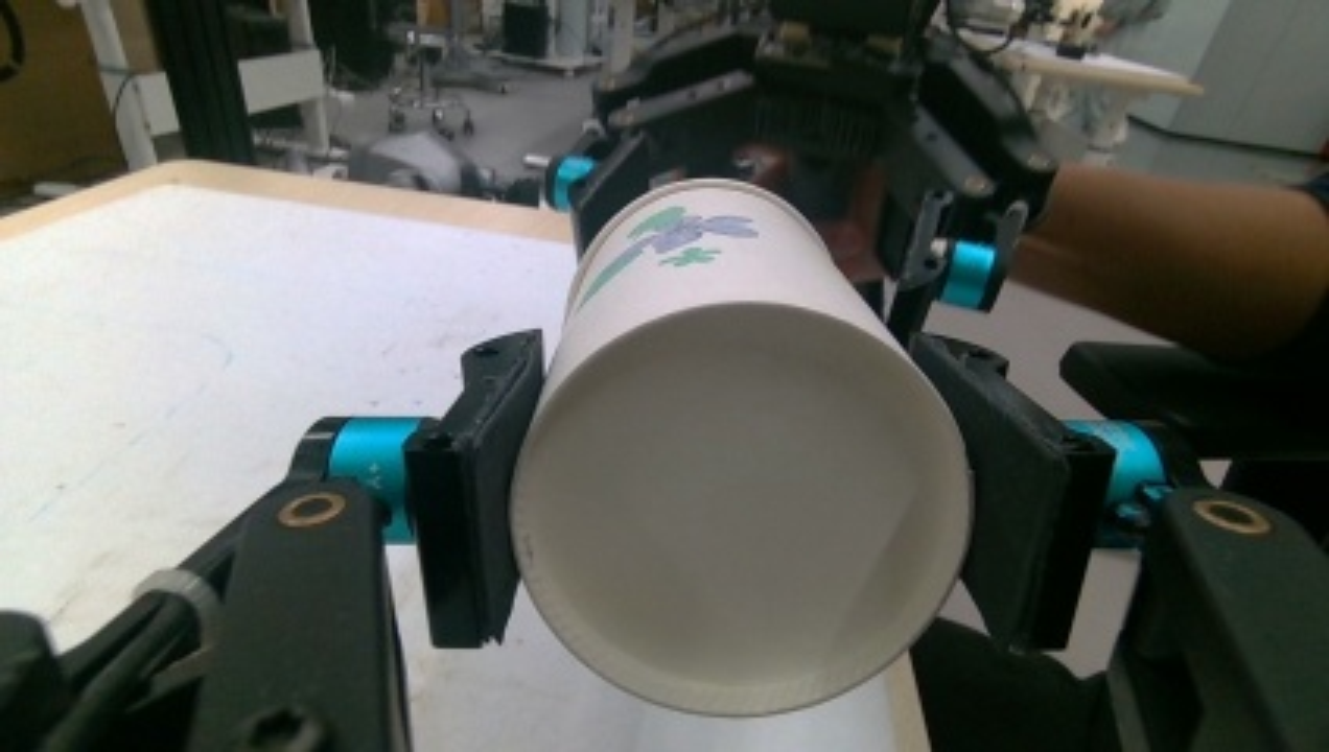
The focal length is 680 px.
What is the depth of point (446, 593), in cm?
8.0
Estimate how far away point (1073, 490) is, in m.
0.07
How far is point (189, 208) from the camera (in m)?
0.48
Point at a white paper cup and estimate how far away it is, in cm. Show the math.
Position in the image: (741, 484)
Edge pixels: (537, 602), (889, 336)
Size in pixels = √((889 - 537)² + (602 - 336)²) = 441 px
True size ≈ 5.3 cm
Distance = focal length × true size / size in pixels = 680 × 5.3 / 441 = 8.2 cm
